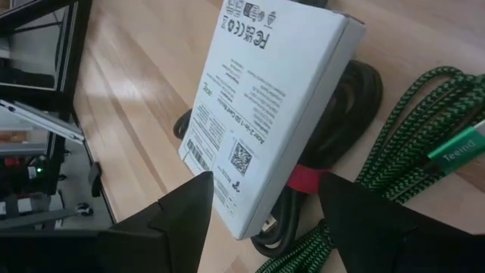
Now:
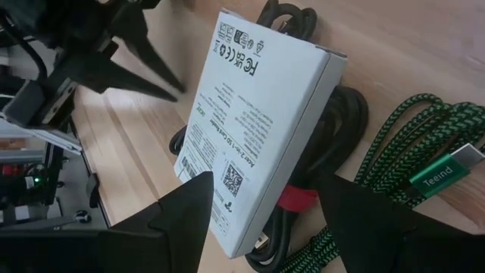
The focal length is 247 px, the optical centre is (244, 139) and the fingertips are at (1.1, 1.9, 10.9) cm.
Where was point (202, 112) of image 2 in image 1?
[209, 92]
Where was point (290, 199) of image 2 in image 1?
[300, 179]
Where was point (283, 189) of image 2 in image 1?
[292, 170]
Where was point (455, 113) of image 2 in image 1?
[479, 84]
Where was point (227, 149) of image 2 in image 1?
[236, 127]
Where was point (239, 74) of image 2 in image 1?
[248, 49]
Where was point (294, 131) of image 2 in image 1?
[307, 105]
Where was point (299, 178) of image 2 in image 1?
[311, 157]
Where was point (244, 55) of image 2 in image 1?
[254, 28]
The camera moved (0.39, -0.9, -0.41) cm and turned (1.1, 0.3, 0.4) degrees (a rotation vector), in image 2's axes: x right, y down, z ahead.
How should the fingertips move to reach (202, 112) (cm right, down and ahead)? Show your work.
Match in image 1: (209, 92)
Lens distortion: small
With the camera's turn undone = (209, 92) rotated by (-1.1, -0.3, -0.4) degrees = (207, 97)
Disparity in y = 97 - 112 = -15 px
Pixels from centre = 97 - 139 = -42 px
Depth = (focal length · move down - pixels from centre · move ahead) / disparity = (247 · (-0.9) - (-42) · (-0.41)) / (-15) = (-222.3 - 17.22) / (-15) = -239.52 / (-15) = 16.0 cm
Right of the camera = (x - centre x) · depth / focal length = (202 - 244) · 16.0 / 247 = -2.7 cm
Down from the camera = (y - centre y) · depth / focal length = (112 - 139) · 16.0 / 247 = -1.7 cm
Offset = (right, down, depth) - fingertips = (-2.7, -1.7, 16.0) - (1.1, 1.9, 10.9) = (-3.8, -3.6, 5.1) cm
Between the fingers? no
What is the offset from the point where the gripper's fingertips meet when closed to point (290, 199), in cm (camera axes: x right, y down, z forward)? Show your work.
Match in image 1: (300, 179)
Lens distortion: small
With the camera's turn undone = (300, 179) rotated by (-1.1, -0.3, -0.4) degrees = (299, 183)
Disparity in y = 183 - 199 = -16 px
Pixels from centre = 183 - 139 = 44 px
Depth = (focal length · move down - pixels from centre · move ahead) / disparity = (247 · (-0.9) - 44 · (-0.41)) / (-16) = (-222.3 - (-18.04)) / (-16) = -204.26 / (-16) = 12.8 cm
Right of the camera = (x - centre x) · depth / focal length = (290 - 244) · 12.8 / 247 = 2.4 cm
Down from the camera = (y - centre y) · depth / focal length = (199 - 139) · 12.8 / 247 = 3.1 cm
Offset = (right, down, depth) - fingertips = (2.4, 3.1, 12.8) - (1.1, 1.9, 10.9) = (1.3, 1.2, 1.9) cm
Between the fingers? no
